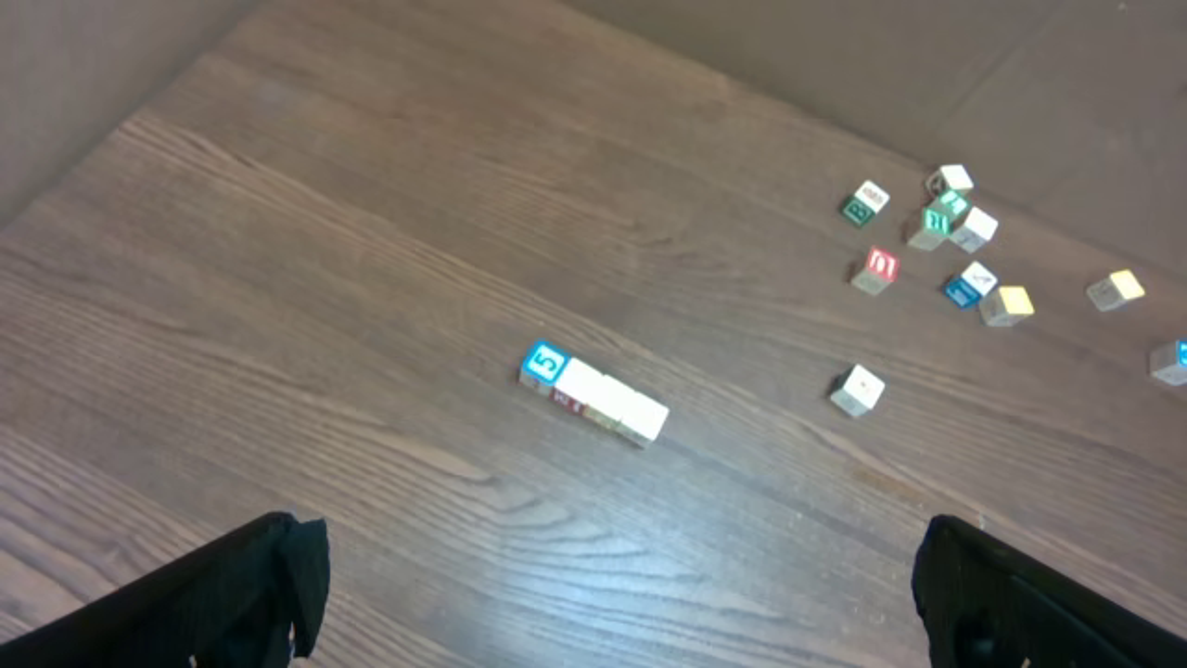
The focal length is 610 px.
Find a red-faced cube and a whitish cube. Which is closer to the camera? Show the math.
Red-faced cube: pixel (876, 275), depth ≈ 59.2 cm
Whitish cube: pixel (859, 386), depth ≈ 53.2 cm
Compare the depths: 53.2 < 59.2
Answer: whitish cube
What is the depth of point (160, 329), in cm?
47.7
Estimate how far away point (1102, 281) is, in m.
0.651
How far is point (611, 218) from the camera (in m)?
0.597
